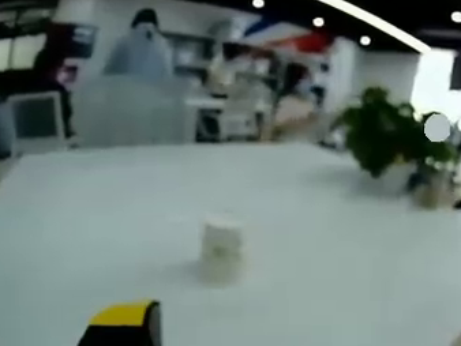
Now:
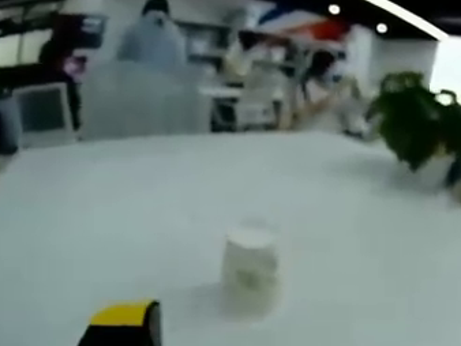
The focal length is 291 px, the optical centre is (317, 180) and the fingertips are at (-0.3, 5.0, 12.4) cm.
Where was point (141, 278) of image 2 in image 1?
[130, 281]
